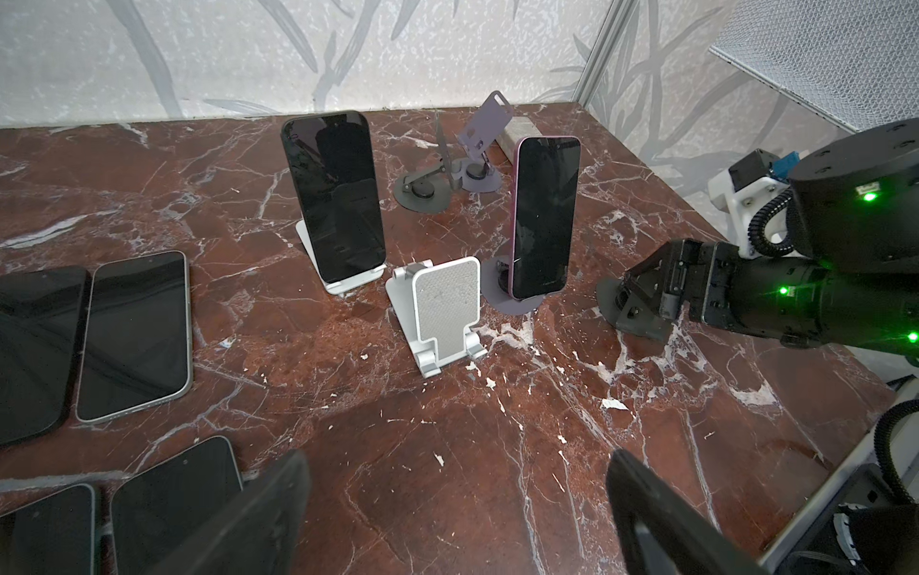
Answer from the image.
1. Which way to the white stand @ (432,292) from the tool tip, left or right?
left
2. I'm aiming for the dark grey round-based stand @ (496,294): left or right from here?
right
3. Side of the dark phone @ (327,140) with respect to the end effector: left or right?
left
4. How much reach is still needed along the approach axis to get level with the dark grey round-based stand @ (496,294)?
11.0 inches
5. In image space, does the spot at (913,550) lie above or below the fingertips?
below
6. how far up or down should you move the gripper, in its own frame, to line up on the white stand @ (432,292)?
1.6 inches down
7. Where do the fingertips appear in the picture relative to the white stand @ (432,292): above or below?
below
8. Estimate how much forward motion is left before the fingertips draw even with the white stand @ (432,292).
7.1 inches
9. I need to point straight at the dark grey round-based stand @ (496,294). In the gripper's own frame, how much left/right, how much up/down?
1.8 inches to the right; 3.8 inches down
